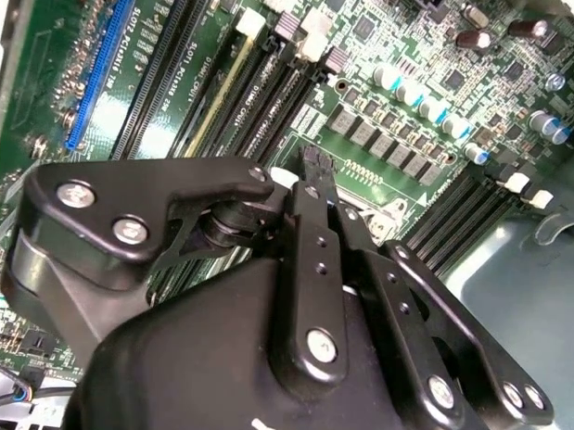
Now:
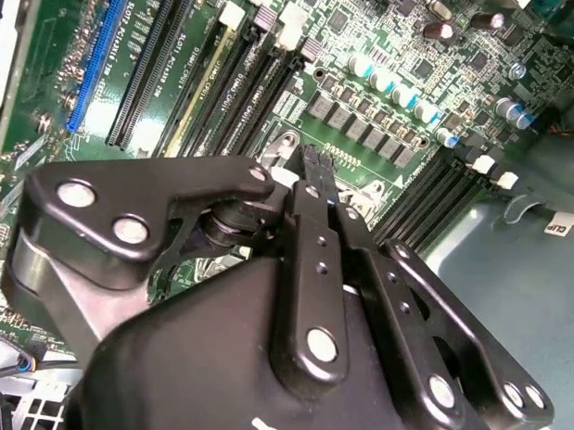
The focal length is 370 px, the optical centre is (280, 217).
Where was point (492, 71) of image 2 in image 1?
[528, 82]
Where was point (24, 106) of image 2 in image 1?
[14, 132]
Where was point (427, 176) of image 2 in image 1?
[453, 194]
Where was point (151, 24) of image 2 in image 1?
[159, 32]
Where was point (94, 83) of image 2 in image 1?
[95, 97]
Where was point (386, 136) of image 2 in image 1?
[412, 153]
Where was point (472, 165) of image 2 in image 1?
[504, 183]
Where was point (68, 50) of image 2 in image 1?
[66, 65]
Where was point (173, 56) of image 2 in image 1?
[183, 66]
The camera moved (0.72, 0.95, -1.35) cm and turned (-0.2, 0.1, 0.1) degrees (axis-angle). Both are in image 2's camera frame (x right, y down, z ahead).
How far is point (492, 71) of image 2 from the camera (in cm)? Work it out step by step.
Match in image 1: (528, 82)
Lens distortion: small
With the camera's turn undone = (528, 82) rotated by (0.2, -0.1, -0.1) degrees = (527, 80)
Parallax in x = 527 - 492 = 35 px
Pixels from centre = 527 - 280 = 247 px
Depth = (focal length * move right - pixels from centre * move ahead) / parallax = (370 * 0.72 - 247 * (-1.35)) / 35 = (266.4 - (-333.45)) / 35 = 599.85 / 35 = 17.1 cm
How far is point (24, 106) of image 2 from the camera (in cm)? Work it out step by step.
Match in image 1: (14, 132)
Lens distortion: small
With the camera's turn undone = (14, 132) rotated by (0.2, -0.1, -0.1) degrees = (13, 131)
Parallax in y = 131 - 106 = 25 px
Pixels from centre = 131 - 217 = -86 px
Depth = (focal length * move down - pixels from centre * move ahead) / parallax = (370 * 0.95 - (-86) * (-1.35)) / 25 = (351.5 - 116.1) / 25 = 235.4 / 25 = 9.4 cm
